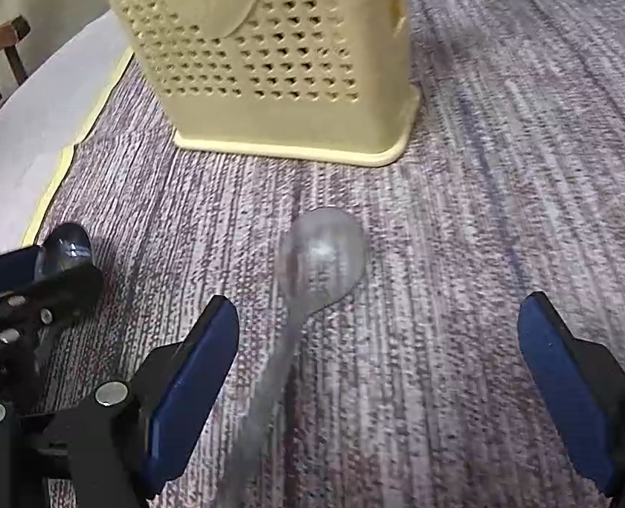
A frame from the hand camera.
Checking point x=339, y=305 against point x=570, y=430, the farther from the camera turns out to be point x=339, y=305.
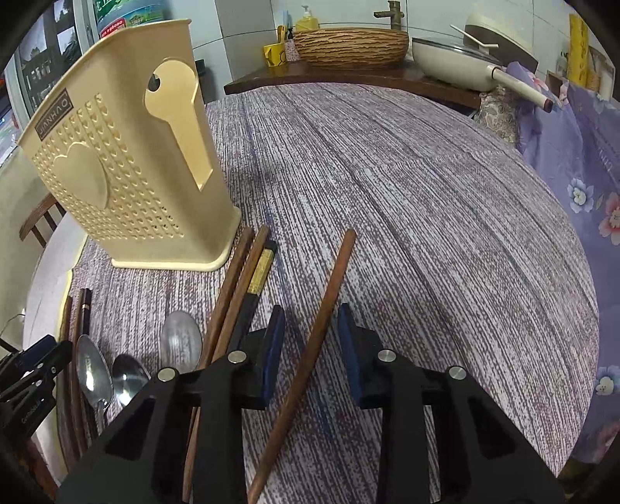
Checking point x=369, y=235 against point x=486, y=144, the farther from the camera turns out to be point x=486, y=144.
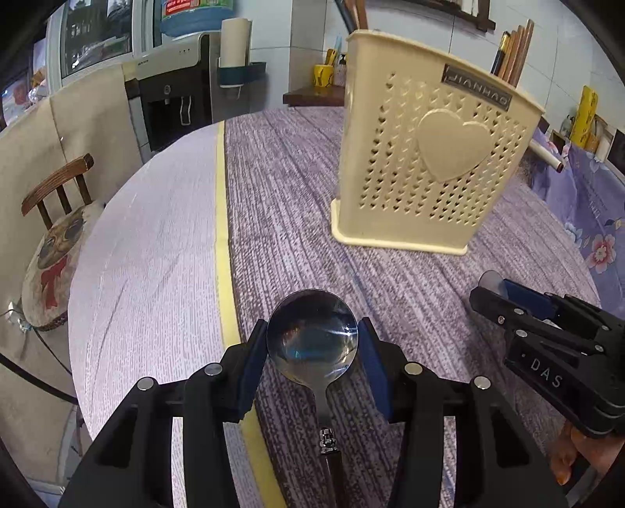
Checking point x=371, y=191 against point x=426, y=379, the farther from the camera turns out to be point x=371, y=191.
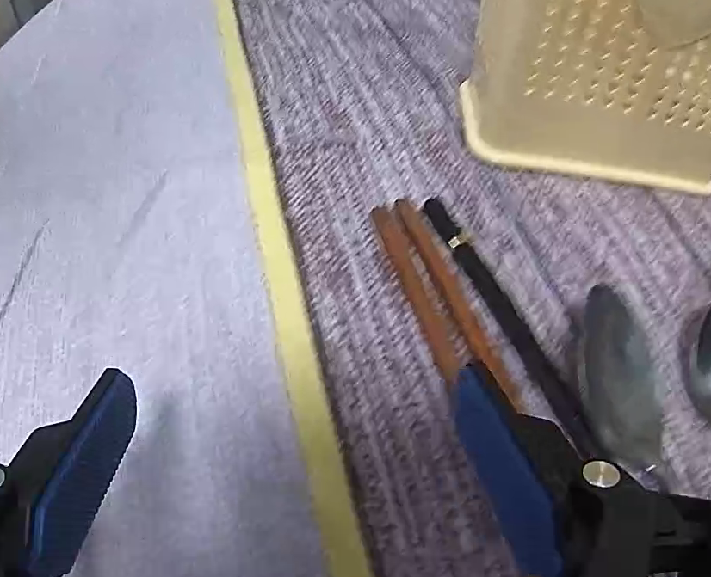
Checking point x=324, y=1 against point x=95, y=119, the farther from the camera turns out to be point x=324, y=1.
